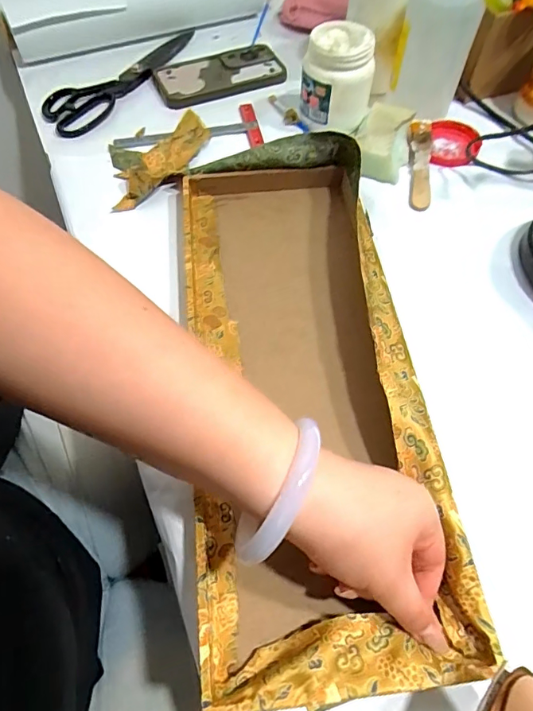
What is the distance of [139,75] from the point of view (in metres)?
0.586

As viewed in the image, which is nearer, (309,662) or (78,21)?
(309,662)

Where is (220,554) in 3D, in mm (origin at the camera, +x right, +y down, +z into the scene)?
(-31, 134, 308)

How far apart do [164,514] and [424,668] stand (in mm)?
188

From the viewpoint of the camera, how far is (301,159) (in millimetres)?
461

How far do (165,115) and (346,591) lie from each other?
55.0 centimetres

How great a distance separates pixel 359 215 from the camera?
0.411 m

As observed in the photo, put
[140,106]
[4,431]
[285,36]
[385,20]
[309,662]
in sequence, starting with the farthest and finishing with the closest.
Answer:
1. [285,36]
2. [140,106]
3. [385,20]
4. [4,431]
5. [309,662]

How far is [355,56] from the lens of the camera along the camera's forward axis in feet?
1.537

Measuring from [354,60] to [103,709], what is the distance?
641mm

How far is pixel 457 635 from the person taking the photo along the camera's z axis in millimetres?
278

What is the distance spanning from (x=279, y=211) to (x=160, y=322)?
270mm

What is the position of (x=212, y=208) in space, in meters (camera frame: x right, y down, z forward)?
(-0.057, -0.153, 0.479)

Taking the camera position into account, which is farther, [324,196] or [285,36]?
[285,36]

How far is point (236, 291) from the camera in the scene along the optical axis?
0.425 meters

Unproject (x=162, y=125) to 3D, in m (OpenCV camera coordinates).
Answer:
(-0.124, -0.275, 0.548)

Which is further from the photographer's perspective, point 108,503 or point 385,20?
point 385,20

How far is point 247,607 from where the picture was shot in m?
0.292

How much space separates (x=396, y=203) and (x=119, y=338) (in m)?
0.364

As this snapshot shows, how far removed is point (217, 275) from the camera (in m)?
0.431

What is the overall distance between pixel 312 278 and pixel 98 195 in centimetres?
26.3

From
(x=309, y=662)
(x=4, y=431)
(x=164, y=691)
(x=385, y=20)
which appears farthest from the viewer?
(x=385, y=20)

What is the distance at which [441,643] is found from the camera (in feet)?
0.885
